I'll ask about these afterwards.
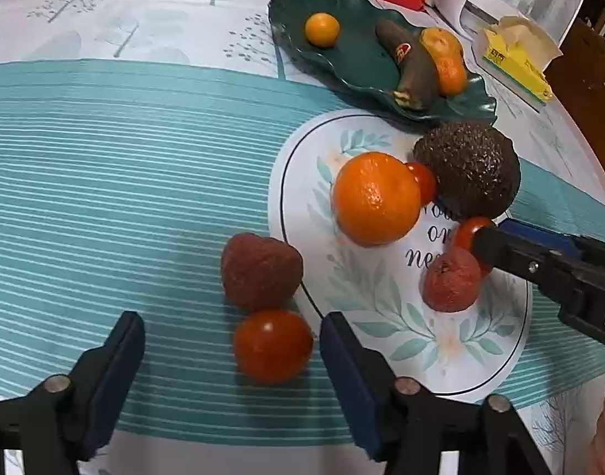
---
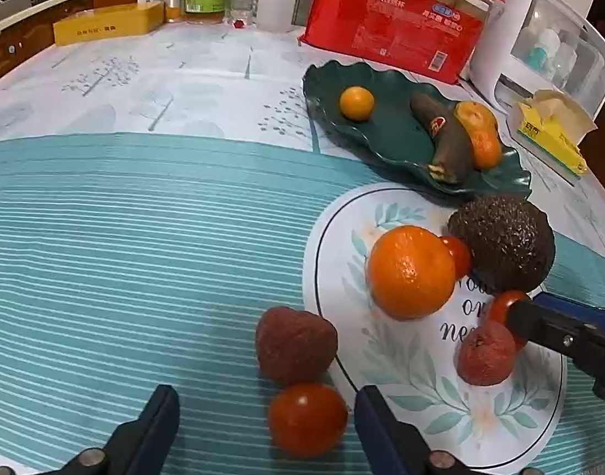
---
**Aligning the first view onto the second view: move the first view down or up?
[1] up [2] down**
[2] down

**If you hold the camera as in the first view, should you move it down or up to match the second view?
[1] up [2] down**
[1] up

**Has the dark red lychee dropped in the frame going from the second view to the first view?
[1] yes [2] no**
[2] no

